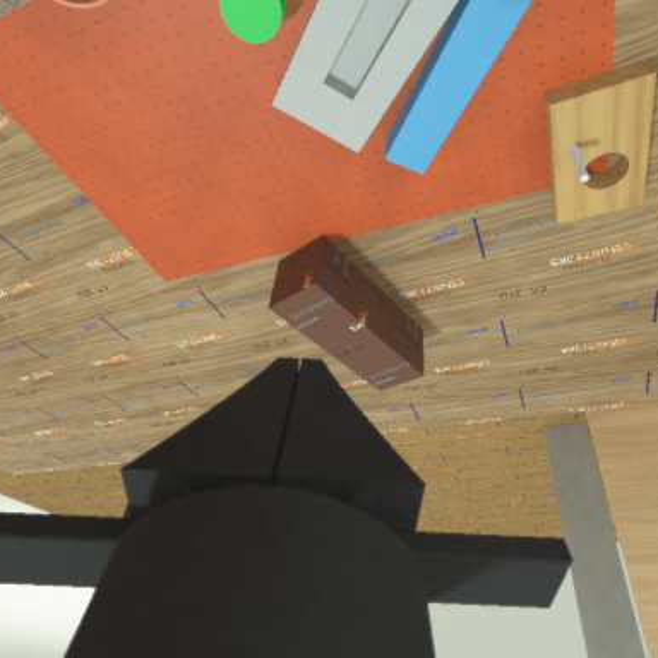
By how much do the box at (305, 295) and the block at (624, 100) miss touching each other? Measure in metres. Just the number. 0.203
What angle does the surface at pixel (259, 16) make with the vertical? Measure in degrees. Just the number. 90
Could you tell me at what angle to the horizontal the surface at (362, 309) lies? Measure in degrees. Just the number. 89
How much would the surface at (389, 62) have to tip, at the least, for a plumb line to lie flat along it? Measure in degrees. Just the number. 89
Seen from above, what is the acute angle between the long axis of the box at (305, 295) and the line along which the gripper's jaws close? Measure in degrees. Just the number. 47
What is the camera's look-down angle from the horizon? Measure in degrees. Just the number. 38
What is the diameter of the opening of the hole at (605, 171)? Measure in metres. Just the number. 0.036
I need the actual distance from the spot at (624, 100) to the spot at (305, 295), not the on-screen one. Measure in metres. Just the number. 0.309
